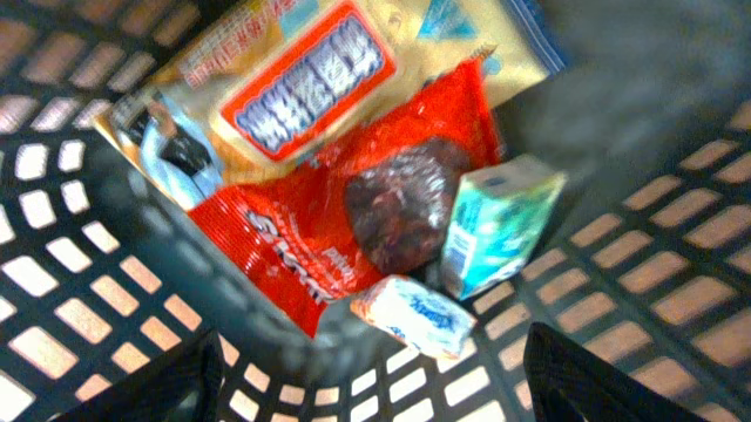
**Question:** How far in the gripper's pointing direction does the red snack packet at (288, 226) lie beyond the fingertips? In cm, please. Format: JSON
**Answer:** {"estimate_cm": 10.2}

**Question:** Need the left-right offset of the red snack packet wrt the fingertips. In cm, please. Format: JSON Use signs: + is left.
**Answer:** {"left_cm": 4.5}

